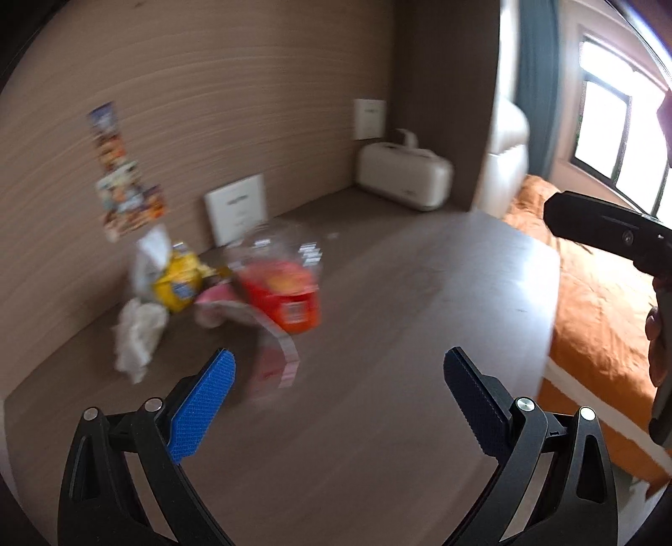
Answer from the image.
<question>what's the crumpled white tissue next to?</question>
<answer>it's next to a crumpled yellow wrapper on the table.</answer>
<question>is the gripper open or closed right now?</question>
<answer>it's open</answer>
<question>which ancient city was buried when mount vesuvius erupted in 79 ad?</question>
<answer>pompeii</answer>
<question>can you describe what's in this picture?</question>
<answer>a gripper is held over a grey-brown tabletop with some wrappers, crumpled tissue and a clear and red container on it, with an orange-covered bed and a window off to the right.</answer>
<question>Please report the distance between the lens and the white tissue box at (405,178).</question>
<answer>roughly 16.7 inches</answer>
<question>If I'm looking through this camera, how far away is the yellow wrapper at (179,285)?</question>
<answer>roughly 9.7 inches</answer>
